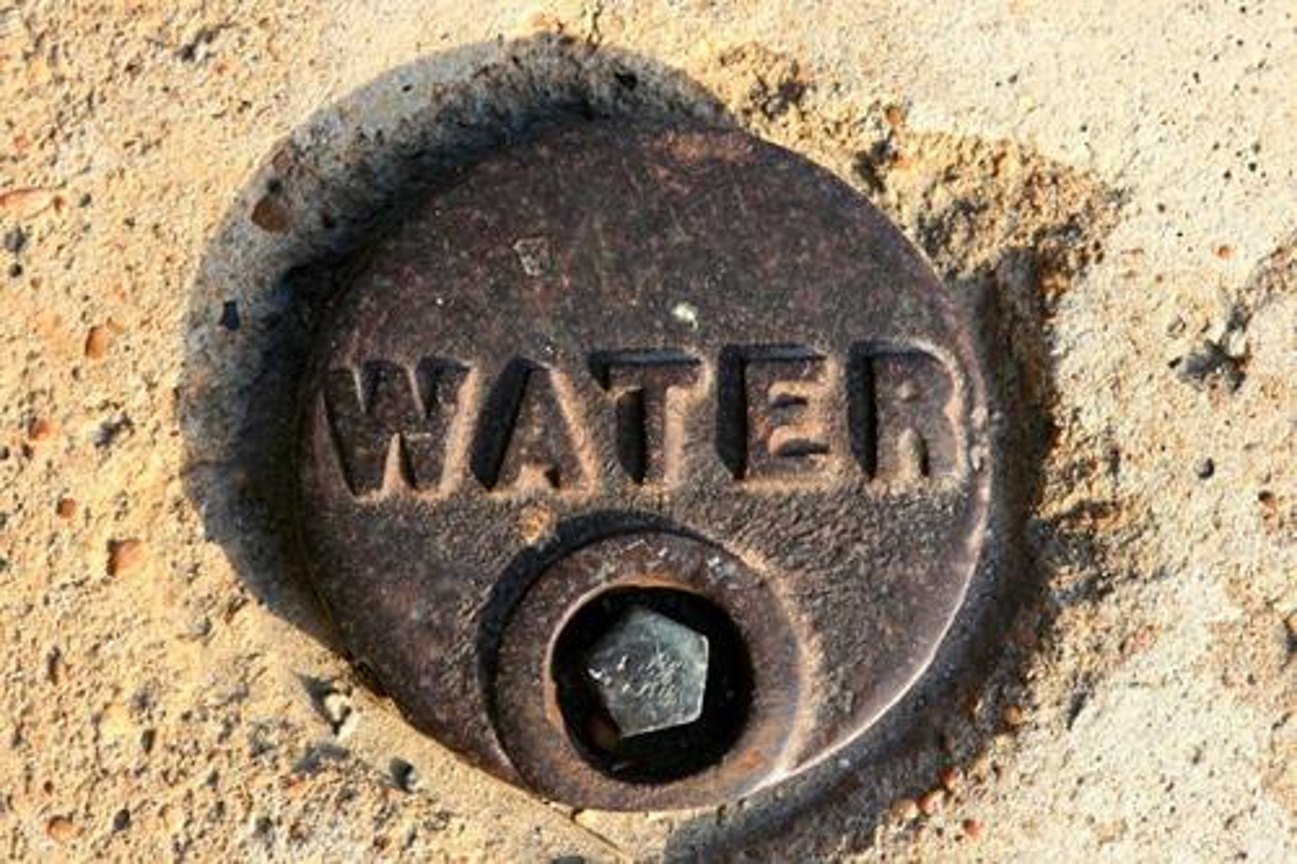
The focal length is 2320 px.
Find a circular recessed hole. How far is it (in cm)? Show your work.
Position in the image: (652, 675)
Endpoints: (569, 621), (732, 745)
Size in pixels = √((732 - 569)² + (745 - 621)²) = 205 px
Physical size ≈ 3.7 cm
Depth = focal length × physical size / size in pixels = 2320 × 3.7 / 205 = 41.9 cm
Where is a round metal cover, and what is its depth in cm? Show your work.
Position in the image: (642, 455)
Endpoints: (299, 455), (984, 460)
Size in pixels = √((984 - 299)² + (460 - 455)²) = 685 px
Physical size ≈ 12.5 cm
Depth = focal length × physical size / size in pixels = 2320 × 12.5 / 685 = 42.3 cm
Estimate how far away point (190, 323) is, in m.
0.430
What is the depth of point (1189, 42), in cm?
44.8
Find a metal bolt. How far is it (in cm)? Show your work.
Position in the image: (649, 673)
Endpoints: (623, 616), (675, 725)
Size in pixels = √((675 - 623)² + (725 - 616)²) = 121 px
Physical size ≈ 2.2 cm
Depth = focal length × physical size / size in pixels = 2320 × 2.2 / 121 = 42.2 cm
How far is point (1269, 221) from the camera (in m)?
0.448
